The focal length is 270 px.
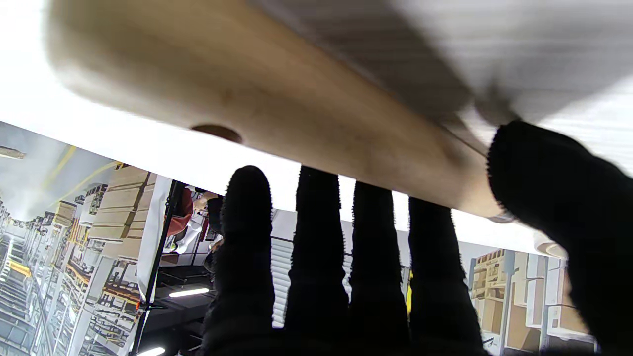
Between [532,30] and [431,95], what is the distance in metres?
0.032

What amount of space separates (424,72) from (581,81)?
0.040m

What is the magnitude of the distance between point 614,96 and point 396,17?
0.214 feet

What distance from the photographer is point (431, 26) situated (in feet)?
0.207

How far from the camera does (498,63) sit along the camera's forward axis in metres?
0.070

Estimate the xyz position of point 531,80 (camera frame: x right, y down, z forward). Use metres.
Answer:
(0.057, -0.026, 0.073)

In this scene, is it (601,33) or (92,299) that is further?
(92,299)

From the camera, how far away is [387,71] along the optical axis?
0.081 meters

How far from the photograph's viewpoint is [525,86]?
76 millimetres

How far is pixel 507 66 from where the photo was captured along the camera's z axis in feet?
0.230

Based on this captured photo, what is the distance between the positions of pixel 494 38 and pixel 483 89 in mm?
20

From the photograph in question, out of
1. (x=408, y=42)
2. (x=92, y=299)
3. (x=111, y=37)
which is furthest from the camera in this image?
(x=92, y=299)

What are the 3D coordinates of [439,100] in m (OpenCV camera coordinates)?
(0.039, -0.025, 0.090)

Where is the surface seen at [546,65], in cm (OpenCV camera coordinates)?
(5.6, -2.8, 6.7)

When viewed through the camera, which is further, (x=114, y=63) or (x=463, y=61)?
(x=463, y=61)

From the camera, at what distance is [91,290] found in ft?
2.555

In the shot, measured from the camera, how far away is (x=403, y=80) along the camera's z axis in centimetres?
8.4

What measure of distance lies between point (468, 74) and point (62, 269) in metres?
1.142

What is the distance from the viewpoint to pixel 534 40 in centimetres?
6.1

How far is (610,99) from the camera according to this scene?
0.241 ft

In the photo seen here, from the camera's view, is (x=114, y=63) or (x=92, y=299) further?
(x=92, y=299)

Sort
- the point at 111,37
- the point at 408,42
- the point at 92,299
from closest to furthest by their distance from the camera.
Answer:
the point at 111,37
the point at 408,42
the point at 92,299

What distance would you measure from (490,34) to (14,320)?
127.1 centimetres
